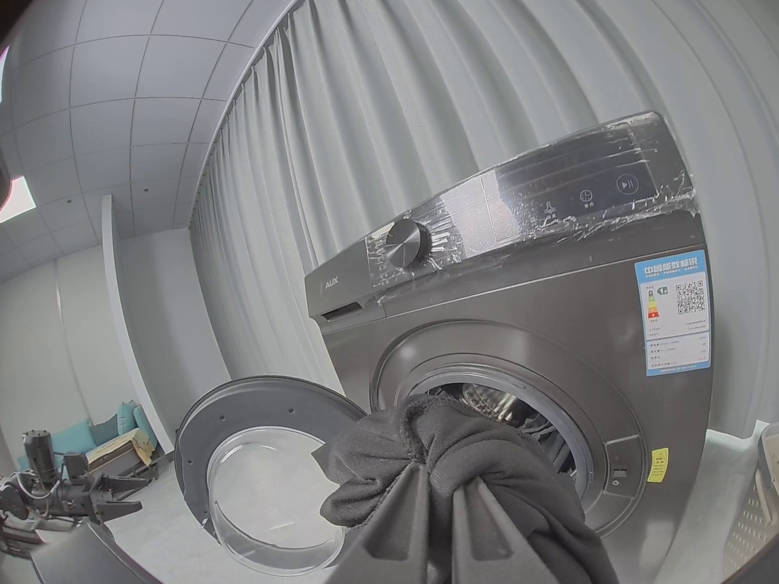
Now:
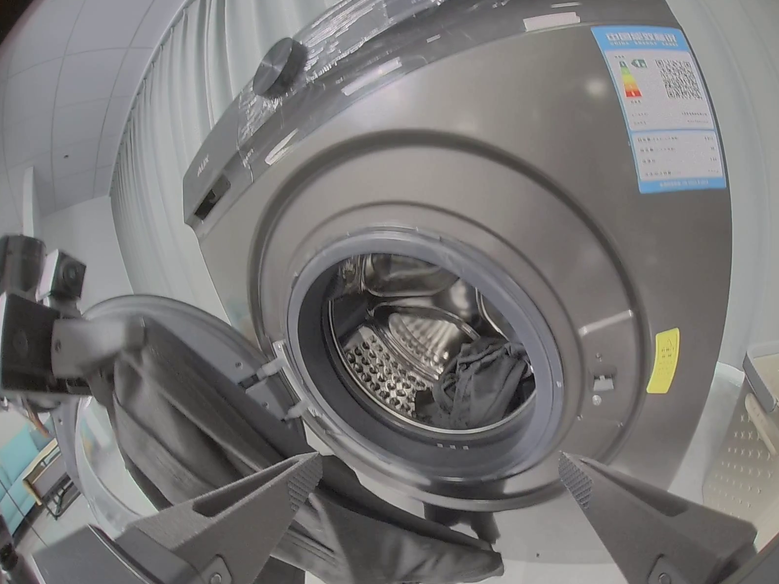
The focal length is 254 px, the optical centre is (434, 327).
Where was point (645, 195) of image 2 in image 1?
[650, 377]
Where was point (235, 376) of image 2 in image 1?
hidden
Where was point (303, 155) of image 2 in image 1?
[429, 315]
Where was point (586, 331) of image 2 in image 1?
[609, 443]
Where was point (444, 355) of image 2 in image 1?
[510, 420]
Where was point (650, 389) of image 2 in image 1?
[650, 479]
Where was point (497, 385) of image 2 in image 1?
[552, 455]
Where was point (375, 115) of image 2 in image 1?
[484, 307]
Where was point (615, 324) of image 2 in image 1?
[627, 441]
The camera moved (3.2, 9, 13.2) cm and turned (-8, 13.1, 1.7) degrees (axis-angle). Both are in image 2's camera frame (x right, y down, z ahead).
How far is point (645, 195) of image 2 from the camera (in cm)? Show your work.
Match in image 1: (650, 377)
Lens distortion: too large to triangulate
Estimated depth ≈ 11.5 cm
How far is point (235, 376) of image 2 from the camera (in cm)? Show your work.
Match in image 1: hidden, so can't triangulate
Estimated depth ≈ 28.3 cm
